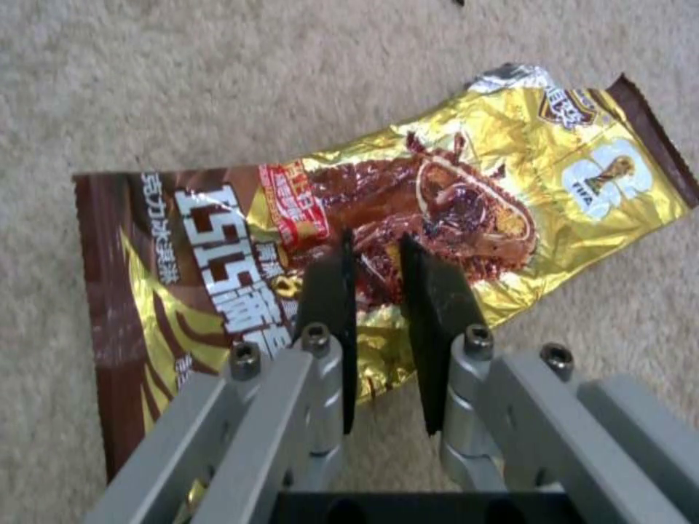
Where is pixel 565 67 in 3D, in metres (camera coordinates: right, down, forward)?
(0.101, -0.069, 0.166)

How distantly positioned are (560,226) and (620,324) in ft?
0.134

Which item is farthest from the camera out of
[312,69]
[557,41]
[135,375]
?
[557,41]

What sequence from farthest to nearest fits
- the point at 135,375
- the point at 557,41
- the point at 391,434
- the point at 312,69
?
1. the point at 557,41
2. the point at 312,69
3. the point at 391,434
4. the point at 135,375

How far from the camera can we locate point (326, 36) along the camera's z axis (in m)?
0.140

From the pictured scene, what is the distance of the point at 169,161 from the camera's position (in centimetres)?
11.6

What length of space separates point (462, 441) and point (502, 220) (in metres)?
0.067

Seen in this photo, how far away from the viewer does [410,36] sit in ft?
0.490

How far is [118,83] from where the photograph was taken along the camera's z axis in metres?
0.117

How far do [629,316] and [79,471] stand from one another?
19.3 centimetres

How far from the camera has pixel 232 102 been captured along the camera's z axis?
12.5 cm

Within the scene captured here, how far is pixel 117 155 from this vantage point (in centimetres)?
11.3

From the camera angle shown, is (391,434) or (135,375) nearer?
(135,375)

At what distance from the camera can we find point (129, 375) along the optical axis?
0.301 ft

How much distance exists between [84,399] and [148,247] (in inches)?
1.39

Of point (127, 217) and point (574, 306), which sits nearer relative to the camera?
point (127, 217)

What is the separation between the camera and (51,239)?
103 millimetres

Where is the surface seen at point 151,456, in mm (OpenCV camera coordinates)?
(-34, 25, 61)

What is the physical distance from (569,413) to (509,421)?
0.51 inches

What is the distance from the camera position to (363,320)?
11.2 centimetres

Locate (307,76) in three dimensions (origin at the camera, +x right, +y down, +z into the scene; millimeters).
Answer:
(-16, -53, 134)

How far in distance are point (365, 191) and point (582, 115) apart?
0.100m

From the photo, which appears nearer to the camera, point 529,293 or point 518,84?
point 529,293
